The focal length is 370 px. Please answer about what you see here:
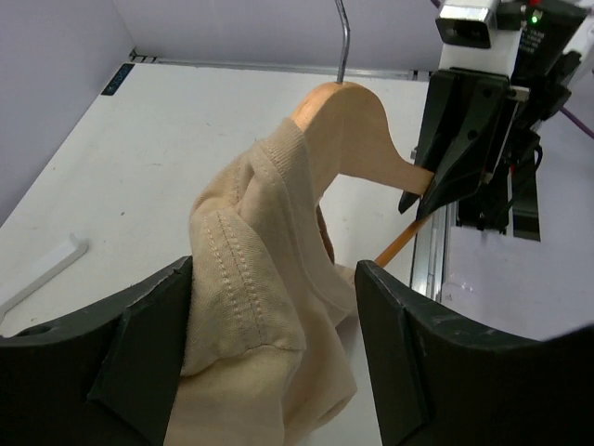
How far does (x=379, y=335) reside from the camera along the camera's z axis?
0.112m

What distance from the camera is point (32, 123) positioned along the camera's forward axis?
676 mm

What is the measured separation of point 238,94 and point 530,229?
0.577 m

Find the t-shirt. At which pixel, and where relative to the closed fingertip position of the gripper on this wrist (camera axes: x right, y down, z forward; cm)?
(260,279), offset (-0.5, 0.2, -1.6)

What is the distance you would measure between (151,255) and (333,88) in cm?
48.9

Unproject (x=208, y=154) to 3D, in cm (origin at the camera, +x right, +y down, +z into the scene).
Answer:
(-15.0, -13.2, 67.1)

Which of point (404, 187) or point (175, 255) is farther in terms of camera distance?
point (175, 255)

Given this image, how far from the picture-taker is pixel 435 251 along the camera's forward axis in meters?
0.524

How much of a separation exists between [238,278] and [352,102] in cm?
10.4

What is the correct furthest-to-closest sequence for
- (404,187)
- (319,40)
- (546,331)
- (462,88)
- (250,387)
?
(319,40) > (546,331) > (462,88) > (404,187) > (250,387)

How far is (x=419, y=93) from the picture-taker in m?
0.685

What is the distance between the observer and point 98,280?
56.6 centimetres

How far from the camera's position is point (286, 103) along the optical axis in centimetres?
71.5

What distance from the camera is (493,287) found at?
0.488 meters

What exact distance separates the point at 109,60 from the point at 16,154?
310mm

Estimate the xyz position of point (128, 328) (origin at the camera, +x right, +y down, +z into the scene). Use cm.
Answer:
(-3.9, 2.5, 8.8)

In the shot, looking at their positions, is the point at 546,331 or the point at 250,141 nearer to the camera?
the point at 546,331

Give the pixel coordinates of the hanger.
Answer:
(357, 130)

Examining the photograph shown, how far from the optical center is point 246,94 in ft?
2.435
